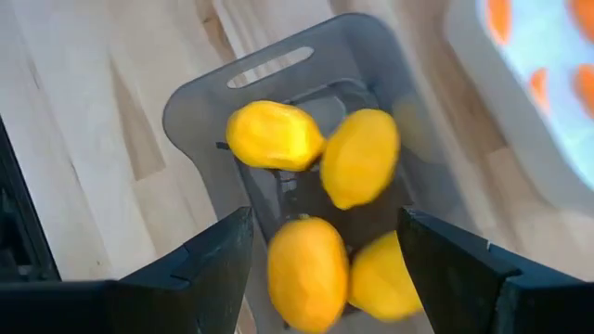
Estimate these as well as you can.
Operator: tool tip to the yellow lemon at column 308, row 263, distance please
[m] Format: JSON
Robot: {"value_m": 0.086}
